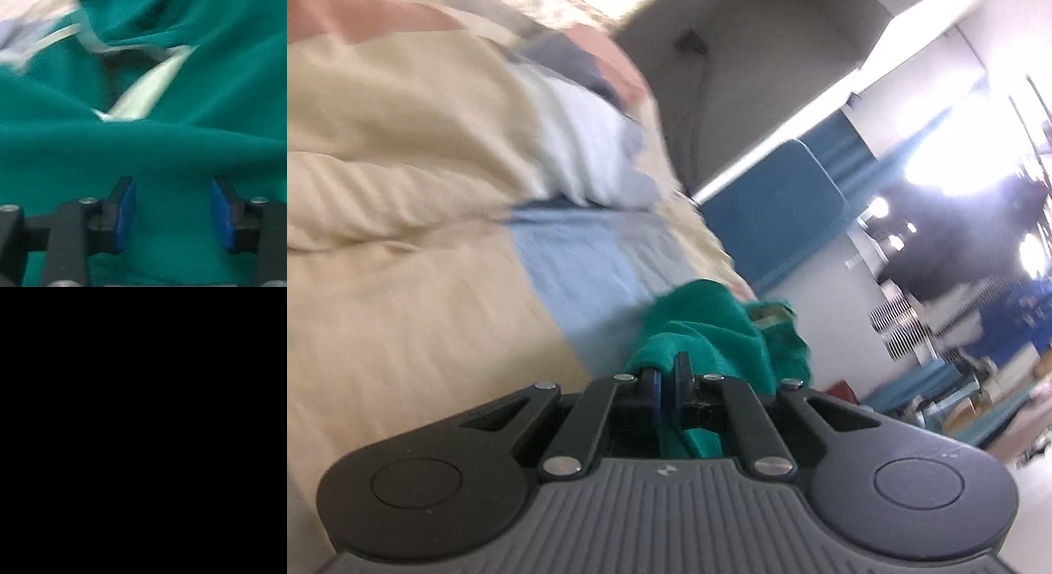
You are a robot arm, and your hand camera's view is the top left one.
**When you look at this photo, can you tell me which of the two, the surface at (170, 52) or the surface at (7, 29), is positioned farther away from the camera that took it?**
The surface at (7, 29).

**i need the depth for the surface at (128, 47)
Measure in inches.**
14.7 inches.

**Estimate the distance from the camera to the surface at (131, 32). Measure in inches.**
15.7 inches.

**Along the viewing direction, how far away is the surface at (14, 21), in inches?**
27.2 inches.

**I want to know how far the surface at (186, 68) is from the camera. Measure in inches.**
11.9 inches.

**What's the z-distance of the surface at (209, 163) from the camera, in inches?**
5.7 inches.

